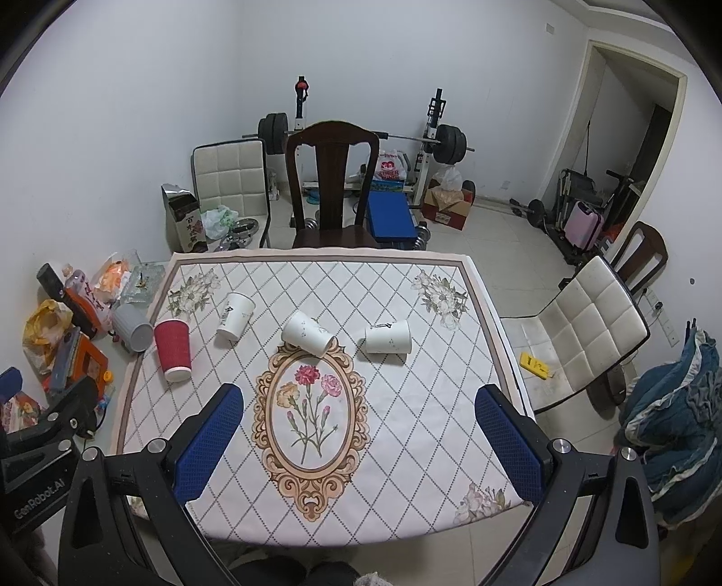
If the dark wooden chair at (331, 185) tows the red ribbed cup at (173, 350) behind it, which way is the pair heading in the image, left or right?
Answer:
Right
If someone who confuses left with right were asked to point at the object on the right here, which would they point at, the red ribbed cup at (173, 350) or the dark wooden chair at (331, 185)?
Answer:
The red ribbed cup
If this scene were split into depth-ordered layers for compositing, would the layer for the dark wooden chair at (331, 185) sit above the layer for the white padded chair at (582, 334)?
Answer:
No
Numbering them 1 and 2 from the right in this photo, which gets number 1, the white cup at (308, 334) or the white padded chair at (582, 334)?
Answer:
The white padded chair
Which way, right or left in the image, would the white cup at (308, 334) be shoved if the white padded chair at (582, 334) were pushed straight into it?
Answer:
Left
